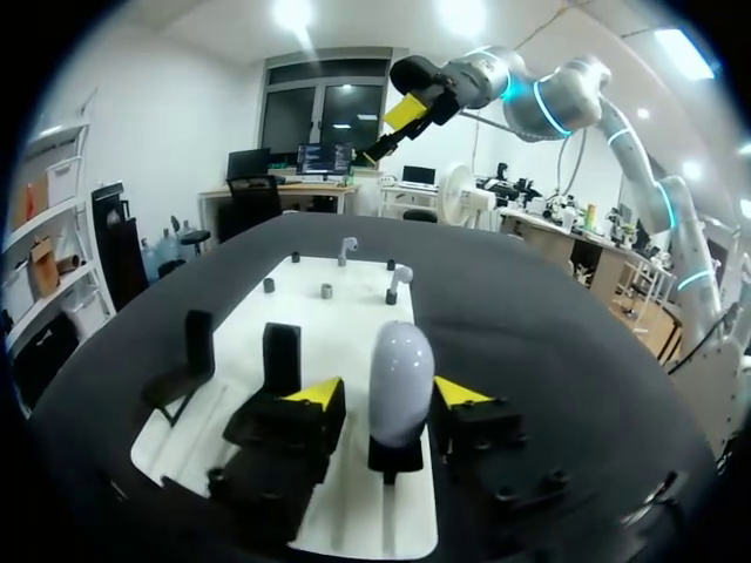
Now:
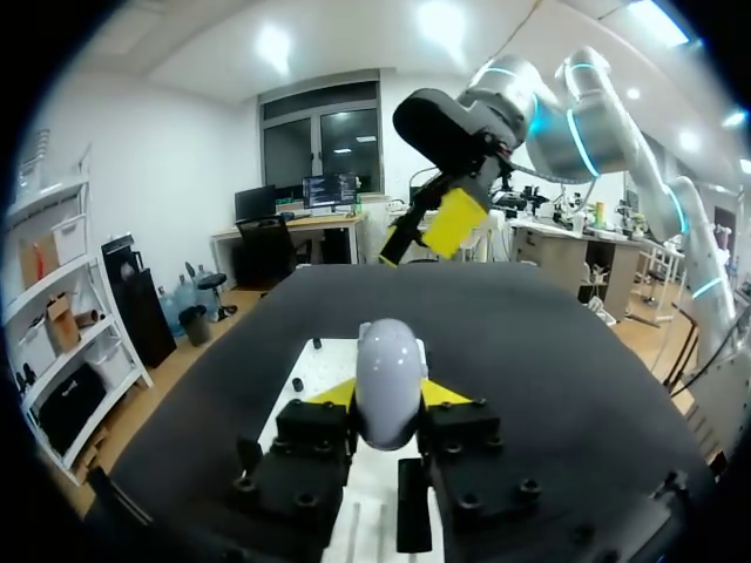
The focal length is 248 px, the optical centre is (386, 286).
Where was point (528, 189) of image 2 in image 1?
[522, 181]
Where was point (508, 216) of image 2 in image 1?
[499, 204]
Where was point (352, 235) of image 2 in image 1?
[341, 204]
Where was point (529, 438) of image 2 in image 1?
[524, 365]
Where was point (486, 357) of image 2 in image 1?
[472, 291]
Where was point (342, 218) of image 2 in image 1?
[332, 187]
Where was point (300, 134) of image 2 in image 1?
[303, 102]
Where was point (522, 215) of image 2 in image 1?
[513, 205]
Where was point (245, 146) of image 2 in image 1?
[246, 108]
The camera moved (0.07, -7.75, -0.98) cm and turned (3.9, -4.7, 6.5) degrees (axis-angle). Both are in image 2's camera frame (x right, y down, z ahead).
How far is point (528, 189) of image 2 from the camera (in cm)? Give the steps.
Match in image 1: (522, 181)
Lens distortion: too large to triangulate
Depth by eye ≈ 146.8 cm
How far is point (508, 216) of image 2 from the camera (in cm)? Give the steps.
Match in image 1: (499, 204)
Lens distortion: too large to triangulate
Depth by eye ≈ 157.8 cm
